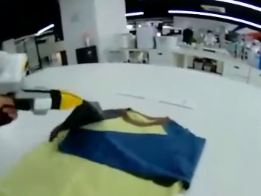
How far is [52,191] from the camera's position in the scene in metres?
0.211

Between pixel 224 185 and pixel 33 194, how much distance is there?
344 millimetres

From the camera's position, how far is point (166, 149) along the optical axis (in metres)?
0.293

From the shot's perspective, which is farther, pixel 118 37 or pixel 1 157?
pixel 118 37

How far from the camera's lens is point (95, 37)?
9.281 feet

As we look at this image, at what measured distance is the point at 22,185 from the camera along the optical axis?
8.66 inches

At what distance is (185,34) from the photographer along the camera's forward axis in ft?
16.494

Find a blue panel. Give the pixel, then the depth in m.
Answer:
(132, 148), 0.300 m

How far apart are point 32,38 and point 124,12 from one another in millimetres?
3785

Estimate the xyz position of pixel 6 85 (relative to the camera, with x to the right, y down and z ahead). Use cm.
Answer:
(-19.3, -3.6, 19.1)

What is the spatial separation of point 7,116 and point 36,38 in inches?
241.49

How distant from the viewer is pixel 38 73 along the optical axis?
1513 mm

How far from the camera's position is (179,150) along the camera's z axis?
28.8cm

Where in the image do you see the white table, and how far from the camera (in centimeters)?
(236,134), 34.0 centimeters

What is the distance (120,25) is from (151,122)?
343.6 cm

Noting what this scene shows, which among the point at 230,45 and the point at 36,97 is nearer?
the point at 36,97

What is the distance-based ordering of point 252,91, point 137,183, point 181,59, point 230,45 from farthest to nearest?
point 230,45
point 181,59
point 252,91
point 137,183

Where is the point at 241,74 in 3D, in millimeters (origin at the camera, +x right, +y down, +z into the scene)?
(1593, -456, 1844)

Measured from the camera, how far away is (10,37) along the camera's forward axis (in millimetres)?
4155
